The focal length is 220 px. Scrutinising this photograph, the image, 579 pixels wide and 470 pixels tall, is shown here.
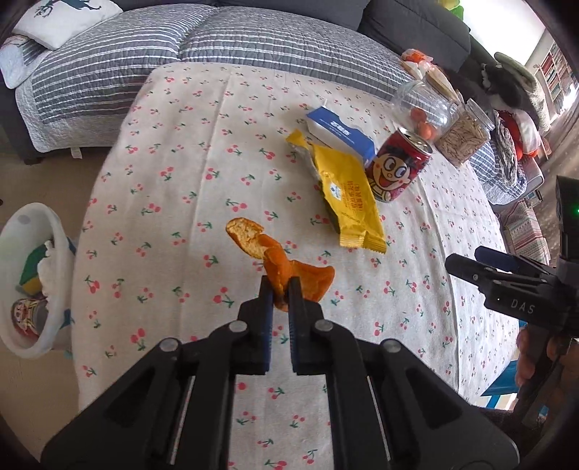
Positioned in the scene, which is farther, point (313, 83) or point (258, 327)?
point (313, 83)

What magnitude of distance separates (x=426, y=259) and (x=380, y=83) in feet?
1.28

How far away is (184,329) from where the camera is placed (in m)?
0.14

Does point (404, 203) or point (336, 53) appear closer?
point (404, 203)

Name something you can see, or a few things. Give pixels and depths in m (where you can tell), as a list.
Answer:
- orange peel [278,260]
- tablecloth [202,137]: 0.223 m

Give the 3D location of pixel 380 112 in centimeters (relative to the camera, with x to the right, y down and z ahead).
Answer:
(19.2, -22.0, 35.4)

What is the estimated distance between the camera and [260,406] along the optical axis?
0.413ft

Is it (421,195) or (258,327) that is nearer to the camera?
(258,327)

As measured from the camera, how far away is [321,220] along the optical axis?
21.5 cm

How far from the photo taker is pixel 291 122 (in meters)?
0.27

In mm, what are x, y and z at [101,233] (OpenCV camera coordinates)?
(-165, 5, 156)

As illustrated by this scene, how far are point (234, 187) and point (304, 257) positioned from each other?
3.61 inches

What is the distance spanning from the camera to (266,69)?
1.058ft

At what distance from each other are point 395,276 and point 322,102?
0.28m

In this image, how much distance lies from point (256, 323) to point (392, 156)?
0.694 ft

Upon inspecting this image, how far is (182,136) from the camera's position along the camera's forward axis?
0.718 ft

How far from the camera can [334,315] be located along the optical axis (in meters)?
0.17

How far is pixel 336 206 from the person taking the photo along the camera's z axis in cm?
20.3
